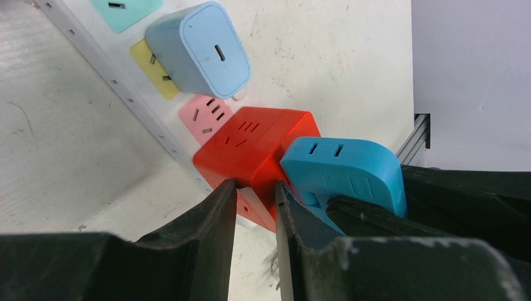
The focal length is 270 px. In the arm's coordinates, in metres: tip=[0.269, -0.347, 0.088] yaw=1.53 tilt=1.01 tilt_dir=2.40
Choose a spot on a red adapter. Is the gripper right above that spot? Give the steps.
Red adapter: at (240, 155)
Going straight down, the gripper lands at: (214, 172)
Gap right in the image ≈ -0.001 m
Gap up in the image ≈ 0.015 m
Image right, in the arm's axes = (cos(yaw), sin(yaw)) = (cos(1.53), sin(1.53)) = (0.041, 0.999)
Image up, in the arm's axes = (-sin(yaw), cos(yaw)) = (-0.999, 0.041)
Move = gap right · image right + gap up · image up = -0.001 · (0.041, 0.999) + 0.015 · (-0.999, 0.041) = (-0.015, 0.000) m
Target = tip + move = (0.269, -0.347) + (-0.015, 0.000) = (0.254, -0.347) m
Distance to move = √((-0.015)² + 0.000²) = 0.015 m
Lined up (within 0.02 m)? 0.015 < 0.02, so yes
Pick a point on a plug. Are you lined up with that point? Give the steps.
Plug: at (194, 43)
Going straight down, the gripper lands at: (214, 172)
Gap right in the image ≈ -0.031 m
Gap up in the image ≈ 0.070 m
Image right, in the arm's axes = (cos(yaw), sin(yaw)) = (cos(1.53), sin(1.53)) = (0.041, 0.999)
Image up, in the arm's axes = (-sin(yaw), cos(yaw)) = (-0.999, 0.041)
Move = gap right · image right + gap up · image up = -0.031 · (0.041, 0.999) + 0.070 · (-0.999, 0.041) = (-0.071, -0.028) m
Target = tip + move = (0.269, -0.347) + (-0.071, -0.028) = (0.198, -0.375) m
Distance to move = √((-0.071)² + (-0.028)²) = 0.076 m
Lined up (within 0.02 m)? 0.076 ≥ 0.02, so no
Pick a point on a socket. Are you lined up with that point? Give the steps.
Socket: at (205, 113)
Going straight down, the gripper lands at: (214, 172)
Gap right in the image ≈ 0.001 m
Gap up in the image ≈ 0.038 m
Image right, in the arm's axes = (cos(yaw), sin(yaw)) = (cos(1.53), sin(1.53)) = (0.041, 0.999)
Image up, in the arm's axes = (-sin(yaw), cos(yaw)) = (-0.999, 0.041)
Move = gap right · image right + gap up · image up = 0.001 · (0.041, 0.999) + 0.038 · (-0.999, 0.041) = (-0.038, 0.003) m
Target = tip + move = (0.269, -0.347) + (-0.038, 0.003) = (0.231, -0.344) m
Distance to move = √((-0.038)² + 0.003²) = 0.038 m
Lined up (within 0.02 m)? 0.038 ≥ 0.02, so no
